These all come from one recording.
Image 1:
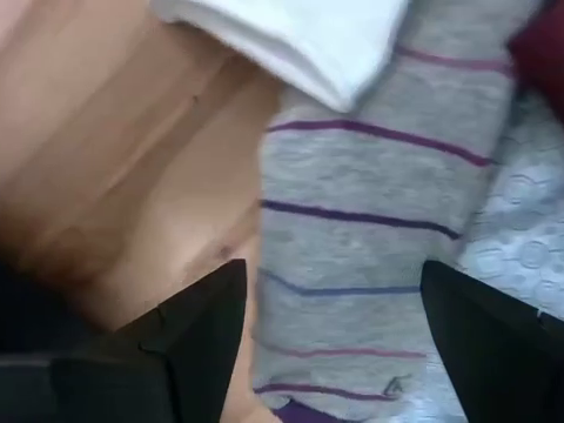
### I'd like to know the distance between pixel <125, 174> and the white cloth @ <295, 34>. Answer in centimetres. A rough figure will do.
9

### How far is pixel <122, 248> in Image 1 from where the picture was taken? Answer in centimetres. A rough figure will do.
16

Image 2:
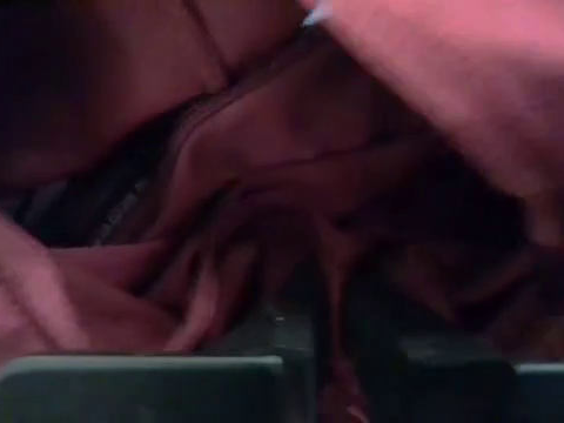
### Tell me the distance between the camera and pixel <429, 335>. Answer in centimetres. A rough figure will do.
6

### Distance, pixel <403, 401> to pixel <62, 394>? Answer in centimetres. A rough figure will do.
5

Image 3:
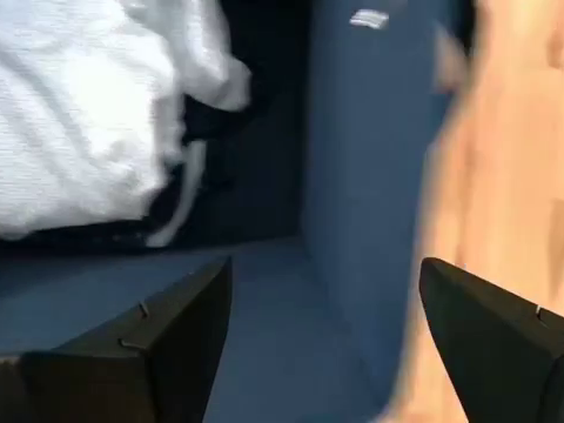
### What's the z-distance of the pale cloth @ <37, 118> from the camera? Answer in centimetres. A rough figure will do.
26

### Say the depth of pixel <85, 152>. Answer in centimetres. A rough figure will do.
26

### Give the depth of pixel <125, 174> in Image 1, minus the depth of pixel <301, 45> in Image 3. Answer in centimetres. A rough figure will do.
-18

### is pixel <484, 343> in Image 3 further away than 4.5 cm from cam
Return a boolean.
true

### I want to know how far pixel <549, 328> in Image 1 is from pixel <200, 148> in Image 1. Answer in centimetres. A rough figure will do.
12

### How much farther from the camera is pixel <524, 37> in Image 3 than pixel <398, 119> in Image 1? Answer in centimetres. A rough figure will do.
27

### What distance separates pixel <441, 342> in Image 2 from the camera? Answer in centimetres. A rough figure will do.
6

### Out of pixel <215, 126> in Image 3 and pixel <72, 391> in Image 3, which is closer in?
pixel <72, 391> in Image 3

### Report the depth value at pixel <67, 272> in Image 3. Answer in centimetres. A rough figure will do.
27

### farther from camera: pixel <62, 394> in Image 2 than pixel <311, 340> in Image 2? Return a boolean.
false

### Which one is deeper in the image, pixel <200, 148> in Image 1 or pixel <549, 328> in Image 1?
pixel <200, 148> in Image 1

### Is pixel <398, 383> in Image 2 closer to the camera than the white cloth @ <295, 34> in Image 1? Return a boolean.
true

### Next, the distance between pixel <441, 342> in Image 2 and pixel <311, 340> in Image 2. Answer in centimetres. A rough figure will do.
2

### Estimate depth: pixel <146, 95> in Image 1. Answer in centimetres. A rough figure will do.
14

